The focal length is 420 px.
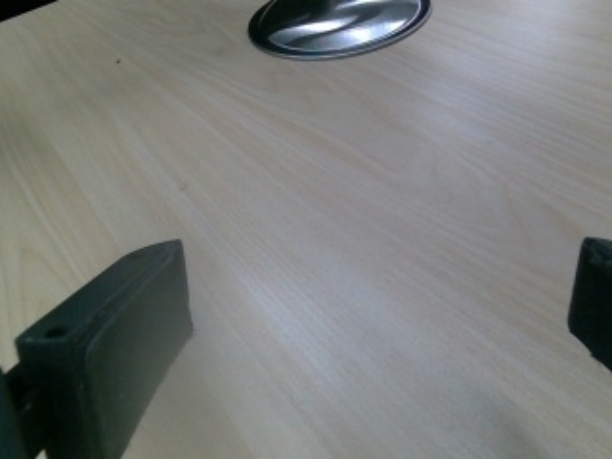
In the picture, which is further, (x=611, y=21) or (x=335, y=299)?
(x=611, y=21)

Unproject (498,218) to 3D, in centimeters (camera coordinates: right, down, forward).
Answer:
(8.3, -0.5, 17.2)

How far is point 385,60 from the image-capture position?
27.3 cm

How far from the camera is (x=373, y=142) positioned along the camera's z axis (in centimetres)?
22.1

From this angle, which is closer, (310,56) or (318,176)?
(318,176)

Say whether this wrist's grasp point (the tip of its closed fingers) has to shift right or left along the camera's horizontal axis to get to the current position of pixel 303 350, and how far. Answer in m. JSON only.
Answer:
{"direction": "left", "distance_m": 0.019}

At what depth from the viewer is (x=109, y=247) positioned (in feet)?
0.69

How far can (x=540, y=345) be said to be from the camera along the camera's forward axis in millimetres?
135

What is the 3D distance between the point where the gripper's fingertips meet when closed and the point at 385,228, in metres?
0.07

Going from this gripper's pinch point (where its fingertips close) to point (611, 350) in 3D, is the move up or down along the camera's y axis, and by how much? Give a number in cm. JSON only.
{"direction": "down", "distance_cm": 1.8}

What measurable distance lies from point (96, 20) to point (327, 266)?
39.7cm

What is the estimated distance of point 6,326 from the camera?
0.19 meters

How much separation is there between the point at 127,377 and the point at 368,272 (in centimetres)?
11.2

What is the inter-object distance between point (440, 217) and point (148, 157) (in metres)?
0.17

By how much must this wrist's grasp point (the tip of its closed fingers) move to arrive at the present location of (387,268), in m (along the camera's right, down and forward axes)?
(0.015, 0.010, 0.057)

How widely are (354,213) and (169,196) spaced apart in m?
0.10

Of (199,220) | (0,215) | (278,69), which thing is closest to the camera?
(199,220)

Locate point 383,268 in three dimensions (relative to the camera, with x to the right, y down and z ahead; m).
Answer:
(0.032, 0.016, 0.168)

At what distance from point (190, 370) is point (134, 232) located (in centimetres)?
8.5

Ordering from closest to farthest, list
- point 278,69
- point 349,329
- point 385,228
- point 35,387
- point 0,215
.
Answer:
point 35,387 < point 349,329 < point 385,228 < point 0,215 < point 278,69

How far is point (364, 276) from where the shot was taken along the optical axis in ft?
0.55

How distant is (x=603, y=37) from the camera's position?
0.799 feet

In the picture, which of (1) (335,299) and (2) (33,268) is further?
(2) (33,268)

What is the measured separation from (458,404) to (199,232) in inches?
5.32

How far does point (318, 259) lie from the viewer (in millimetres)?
178

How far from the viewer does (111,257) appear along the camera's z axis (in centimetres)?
20.4

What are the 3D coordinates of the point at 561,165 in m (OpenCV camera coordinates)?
(0.119, -0.030, 0.183)
